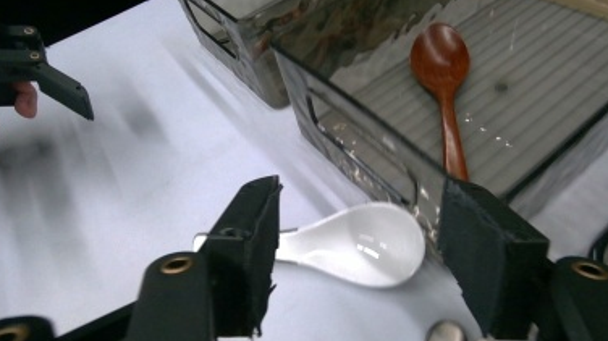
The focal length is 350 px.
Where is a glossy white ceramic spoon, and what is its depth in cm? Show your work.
Pixel: (351, 244)
Endpoints: (350, 209), (350, 282)
Size in pixels = 282 - 209 = 73 px
Real size ≈ 3.8 cm
Depth = focal length * real size / size in pixels = 350 * 3.8 / 73 = 18.2 cm
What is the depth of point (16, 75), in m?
0.229
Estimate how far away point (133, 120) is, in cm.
30.2
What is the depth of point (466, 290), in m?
0.086
